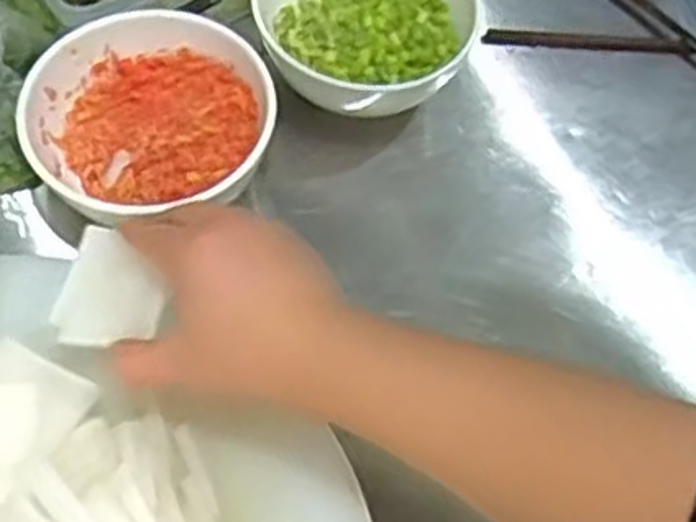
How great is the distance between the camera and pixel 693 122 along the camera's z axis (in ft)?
2.10

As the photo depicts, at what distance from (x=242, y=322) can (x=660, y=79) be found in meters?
0.38

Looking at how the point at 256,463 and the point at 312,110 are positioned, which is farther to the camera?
the point at 312,110

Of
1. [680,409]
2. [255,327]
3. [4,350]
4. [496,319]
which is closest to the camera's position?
[680,409]

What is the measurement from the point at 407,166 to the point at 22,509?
1.031ft

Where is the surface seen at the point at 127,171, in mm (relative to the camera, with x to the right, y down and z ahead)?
(-125, -51, 554)

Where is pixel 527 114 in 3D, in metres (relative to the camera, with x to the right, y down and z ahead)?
(0.116, -0.095, 0.637)

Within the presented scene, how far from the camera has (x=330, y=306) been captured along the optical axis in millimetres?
407

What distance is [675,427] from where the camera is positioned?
346 millimetres

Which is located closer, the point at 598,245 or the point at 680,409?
the point at 680,409

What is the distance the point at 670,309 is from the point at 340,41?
10.09 inches

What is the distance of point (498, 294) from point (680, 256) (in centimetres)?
11.3

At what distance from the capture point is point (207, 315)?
43.0 centimetres

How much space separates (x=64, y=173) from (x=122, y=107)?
2.02 inches

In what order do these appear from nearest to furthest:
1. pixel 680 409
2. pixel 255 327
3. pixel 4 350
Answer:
1. pixel 680 409
2. pixel 255 327
3. pixel 4 350

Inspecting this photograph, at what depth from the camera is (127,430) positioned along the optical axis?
471mm

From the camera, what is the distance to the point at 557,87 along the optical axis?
64.4 centimetres

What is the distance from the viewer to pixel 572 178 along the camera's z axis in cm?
62.7

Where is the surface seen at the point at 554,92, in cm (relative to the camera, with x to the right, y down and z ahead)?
(13.4, -11.0, 64.2)

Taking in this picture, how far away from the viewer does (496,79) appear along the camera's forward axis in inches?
25.19

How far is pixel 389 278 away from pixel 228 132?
0.14m

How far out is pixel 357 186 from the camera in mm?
609

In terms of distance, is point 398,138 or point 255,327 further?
point 398,138
